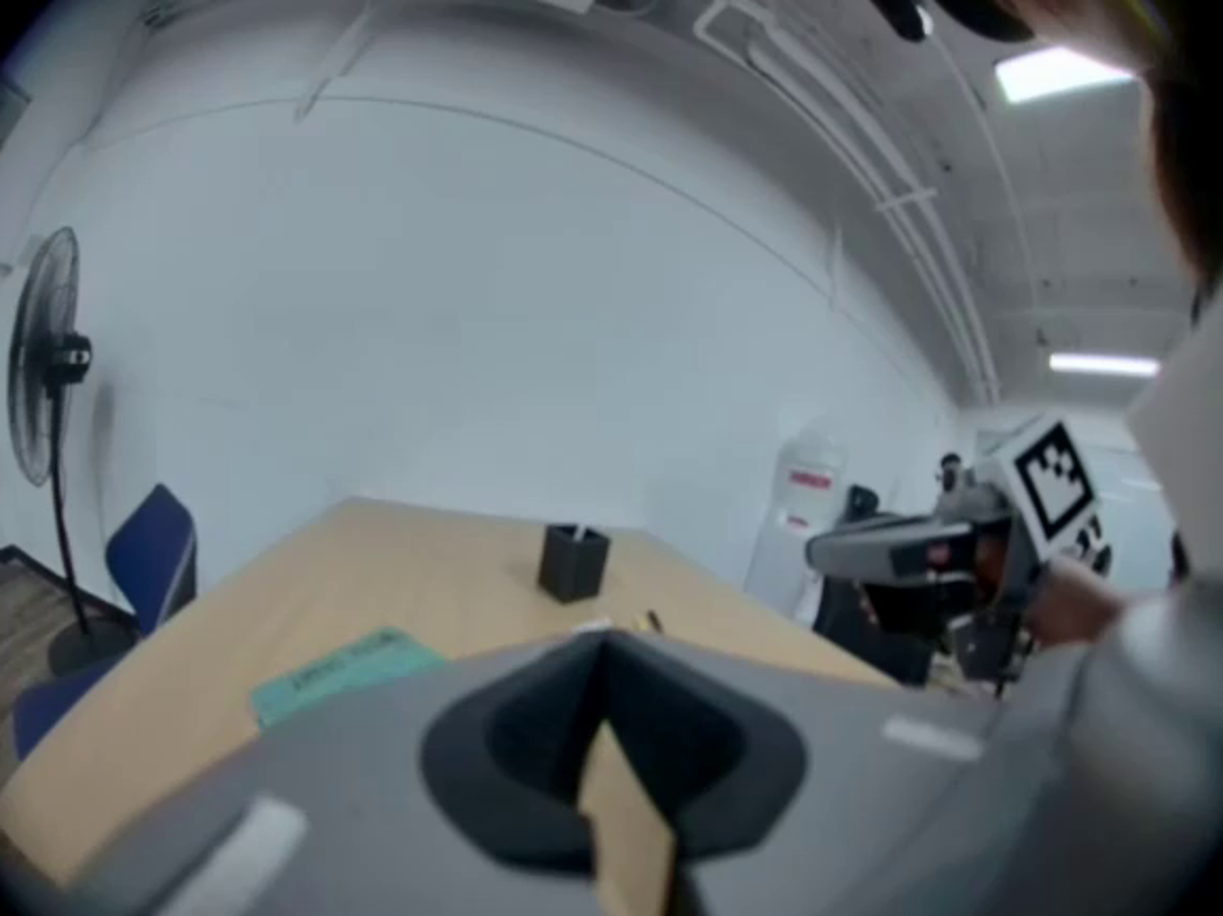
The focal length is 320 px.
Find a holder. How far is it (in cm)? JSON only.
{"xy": [574, 561], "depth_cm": 50.5}
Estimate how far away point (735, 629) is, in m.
0.52
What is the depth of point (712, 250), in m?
1.08
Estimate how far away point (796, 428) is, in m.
1.41
